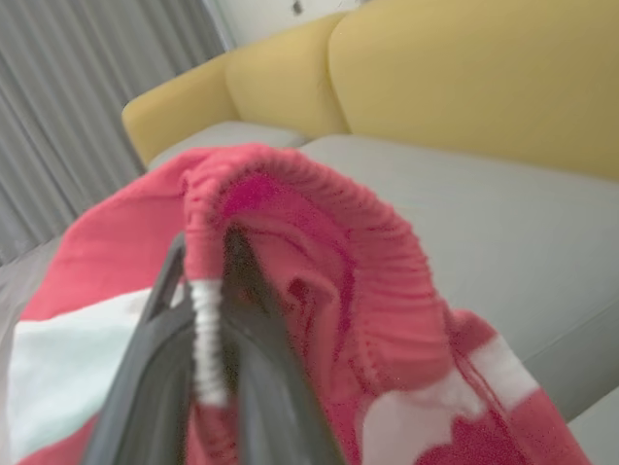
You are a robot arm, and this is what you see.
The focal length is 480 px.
Which is at less depth: the spot at (445, 142) or the spot at (583, 34)?
[a] the spot at (445, 142) [b] the spot at (583, 34)
b
What distance separates the spot at (372, 176) from the camera?
[a] 1104 millimeters [b] 1680 millimeters
a
1400 millimeters — is the spot at (504, 236) closer than that to the camera?
[a] Yes [b] No
a
Depth of the spot at (57, 16) from the viewer?
[a] 2871 millimeters [b] 6250 millimeters [c] 13606 millimeters
a
How far into the scene is the spot at (603, 215), counting from the camera?
[a] 742 millimeters [b] 1530 millimeters
a
Estimate the true distance between the spot at (416, 93) and the spot at (445, 142).
[a] 77 millimeters [b] 137 millimeters
b
